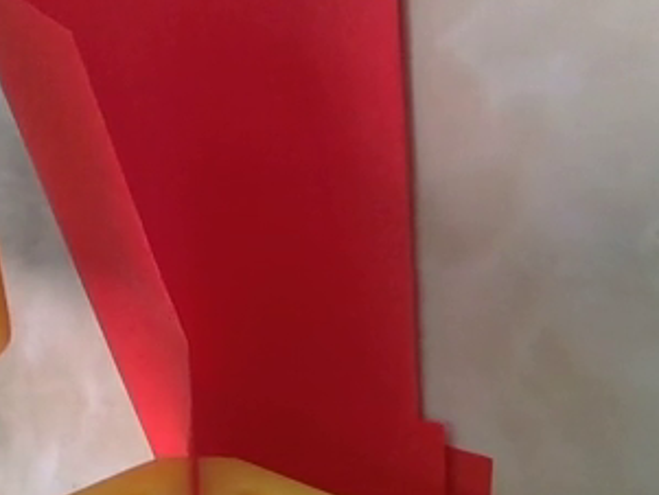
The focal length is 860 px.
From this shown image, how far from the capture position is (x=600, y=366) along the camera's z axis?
79 mm

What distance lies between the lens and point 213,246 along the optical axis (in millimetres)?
116

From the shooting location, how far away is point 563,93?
3.26 inches

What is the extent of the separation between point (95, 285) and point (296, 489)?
0.240 ft

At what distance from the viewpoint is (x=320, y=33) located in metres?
0.10

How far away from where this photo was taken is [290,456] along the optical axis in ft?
0.34

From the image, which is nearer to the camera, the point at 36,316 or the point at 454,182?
the point at 454,182

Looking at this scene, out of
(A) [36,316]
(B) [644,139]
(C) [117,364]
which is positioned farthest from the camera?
(A) [36,316]

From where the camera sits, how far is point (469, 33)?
91 mm

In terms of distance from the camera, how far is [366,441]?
96 millimetres

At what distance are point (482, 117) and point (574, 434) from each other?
1.23 inches

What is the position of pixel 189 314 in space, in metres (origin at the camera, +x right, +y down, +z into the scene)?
(-0.019, 0.009, 0.119)

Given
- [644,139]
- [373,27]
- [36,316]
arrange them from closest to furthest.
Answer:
[644,139], [373,27], [36,316]

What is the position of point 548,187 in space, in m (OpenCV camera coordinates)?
(0.020, -0.006, 0.083)

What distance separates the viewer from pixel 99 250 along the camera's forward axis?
14.3 centimetres

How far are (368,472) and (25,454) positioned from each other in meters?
0.09

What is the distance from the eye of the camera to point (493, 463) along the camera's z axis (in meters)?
0.09

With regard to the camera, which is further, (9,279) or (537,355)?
(9,279)

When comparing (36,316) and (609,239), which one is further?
(36,316)

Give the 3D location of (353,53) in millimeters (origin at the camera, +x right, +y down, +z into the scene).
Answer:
(3, -23, 101)

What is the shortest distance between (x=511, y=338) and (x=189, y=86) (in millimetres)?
60
